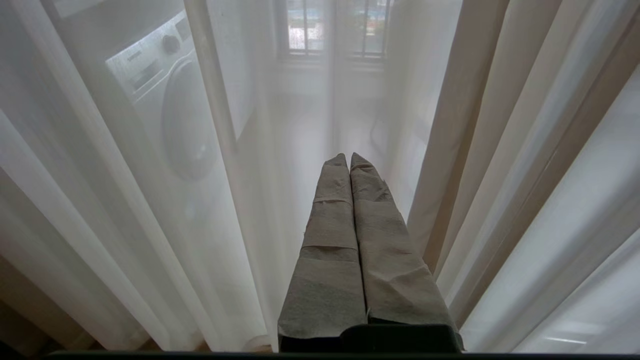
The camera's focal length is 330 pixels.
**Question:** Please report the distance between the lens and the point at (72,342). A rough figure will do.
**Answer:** 104 centimetres

